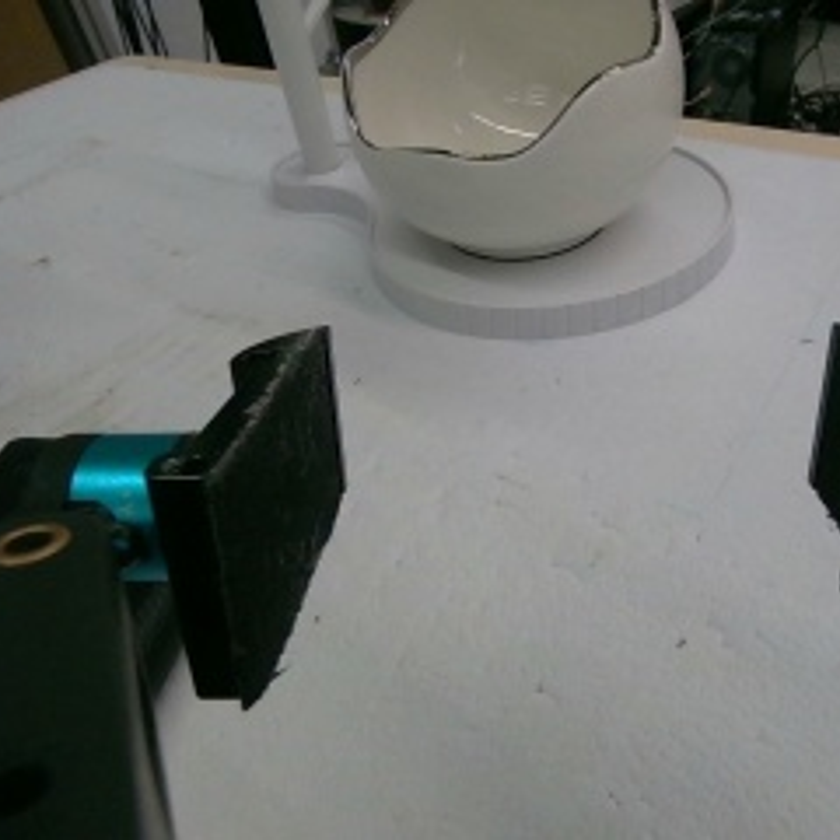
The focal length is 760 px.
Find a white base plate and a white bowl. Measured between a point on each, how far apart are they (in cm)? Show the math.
White base plate: pixel (575, 292), depth ~ 29.8 cm
White bowl: pixel (509, 96), depth ~ 34.5 cm
Difference in the image plane ~ 10.1 cm
Depth difference = 34.5 - 29.8 = 4.7 cm
Distance = sqrt(difference in the image plane**2 + depth difference**2) = sqrt(10.1**2 + 4.7**2) = 11.1 cm
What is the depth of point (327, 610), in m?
0.21
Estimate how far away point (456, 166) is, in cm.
26.5
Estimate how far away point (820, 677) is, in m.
0.18
